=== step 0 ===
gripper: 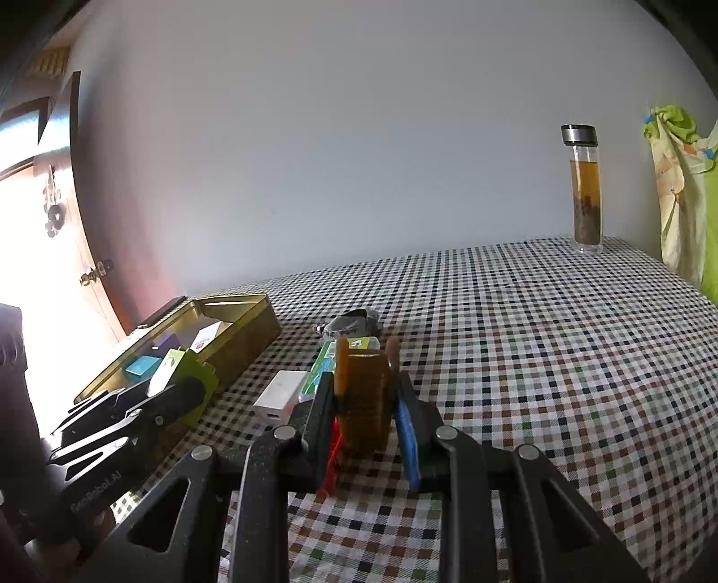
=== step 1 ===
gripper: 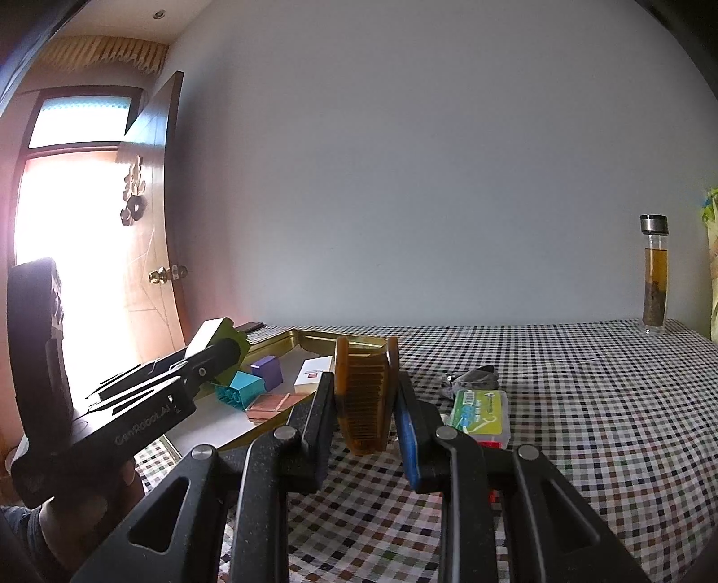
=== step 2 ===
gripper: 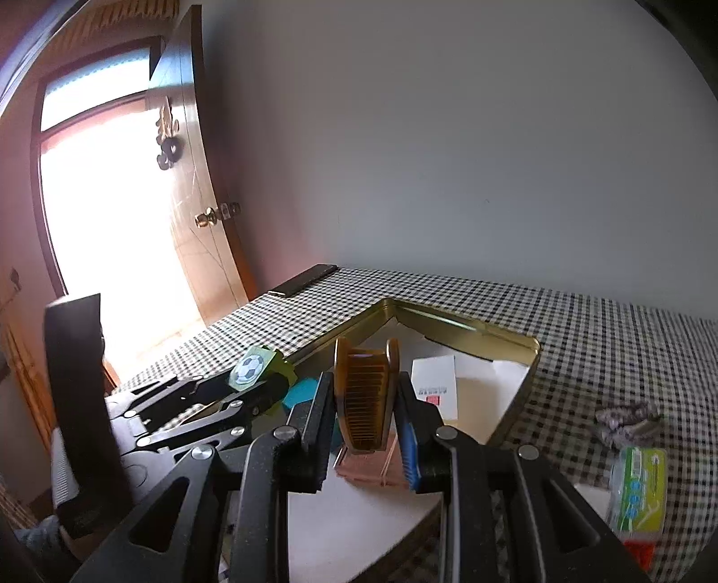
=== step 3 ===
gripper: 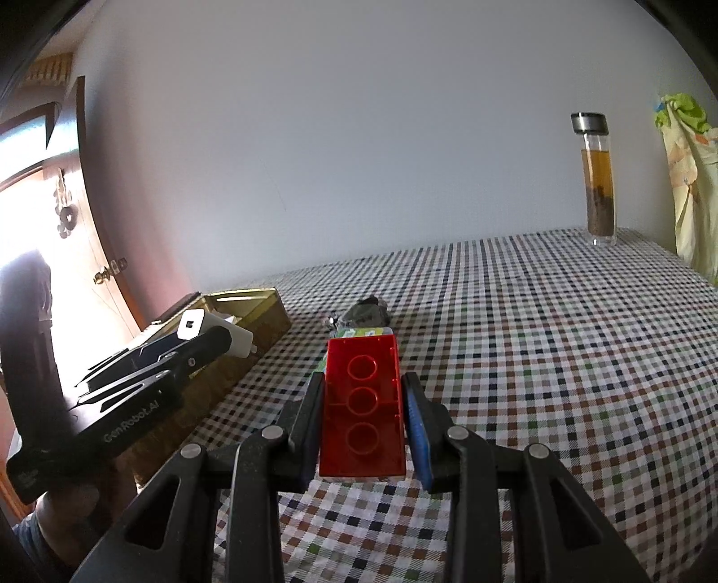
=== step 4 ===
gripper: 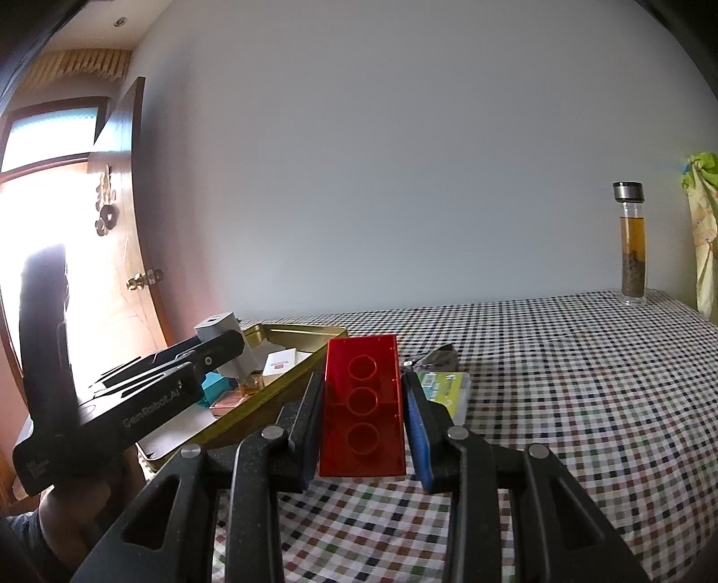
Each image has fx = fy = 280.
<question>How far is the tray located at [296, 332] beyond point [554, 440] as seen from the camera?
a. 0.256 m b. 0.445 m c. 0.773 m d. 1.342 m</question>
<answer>a</answer>
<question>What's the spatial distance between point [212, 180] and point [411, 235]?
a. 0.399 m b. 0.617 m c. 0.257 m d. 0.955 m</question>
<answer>b</answer>
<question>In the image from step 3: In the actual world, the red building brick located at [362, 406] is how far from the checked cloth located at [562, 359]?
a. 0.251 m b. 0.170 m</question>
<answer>b</answer>
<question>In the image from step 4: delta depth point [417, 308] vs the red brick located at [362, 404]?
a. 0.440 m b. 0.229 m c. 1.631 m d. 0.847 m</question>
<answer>a</answer>
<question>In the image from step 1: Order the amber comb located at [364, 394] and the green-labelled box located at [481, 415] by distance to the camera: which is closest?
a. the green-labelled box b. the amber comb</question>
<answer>b</answer>
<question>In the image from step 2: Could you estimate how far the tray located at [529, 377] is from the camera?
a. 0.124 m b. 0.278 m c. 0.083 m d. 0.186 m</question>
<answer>d</answer>
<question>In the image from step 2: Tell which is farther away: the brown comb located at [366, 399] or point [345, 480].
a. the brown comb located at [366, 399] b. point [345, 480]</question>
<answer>b</answer>
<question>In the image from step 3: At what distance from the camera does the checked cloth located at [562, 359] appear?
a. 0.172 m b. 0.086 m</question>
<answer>a</answer>
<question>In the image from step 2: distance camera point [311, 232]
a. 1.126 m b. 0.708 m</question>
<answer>b</answer>
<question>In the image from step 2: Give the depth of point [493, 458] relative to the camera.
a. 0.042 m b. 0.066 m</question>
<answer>b</answer>
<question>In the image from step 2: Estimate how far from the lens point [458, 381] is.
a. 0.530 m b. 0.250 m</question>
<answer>b</answer>
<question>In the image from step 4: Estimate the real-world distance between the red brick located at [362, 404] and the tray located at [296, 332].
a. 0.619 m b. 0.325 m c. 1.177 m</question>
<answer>b</answer>
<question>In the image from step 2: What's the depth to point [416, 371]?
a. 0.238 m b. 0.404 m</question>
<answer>a</answer>
